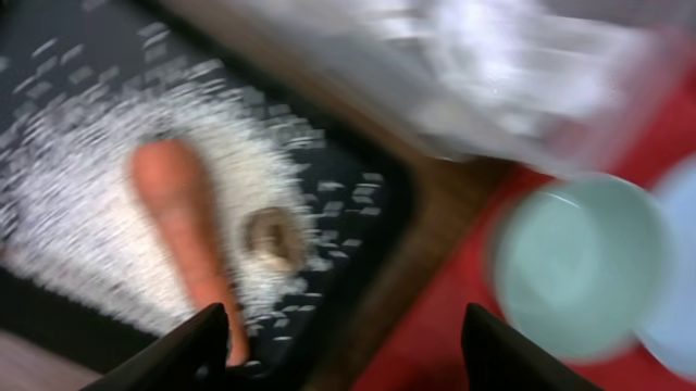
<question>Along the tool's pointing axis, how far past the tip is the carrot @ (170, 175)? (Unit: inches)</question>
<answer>Around 3.8 in.</answer>
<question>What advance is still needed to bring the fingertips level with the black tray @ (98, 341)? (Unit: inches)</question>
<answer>Around 3.3 in.</answer>
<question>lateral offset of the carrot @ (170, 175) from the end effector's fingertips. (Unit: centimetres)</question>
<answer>Left by 9.1 cm.</answer>
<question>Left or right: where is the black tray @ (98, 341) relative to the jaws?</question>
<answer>Left.</answer>
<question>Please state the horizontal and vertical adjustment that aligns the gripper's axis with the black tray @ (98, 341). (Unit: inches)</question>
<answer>Left by 6.1 in, down by 4.2 in.</answer>
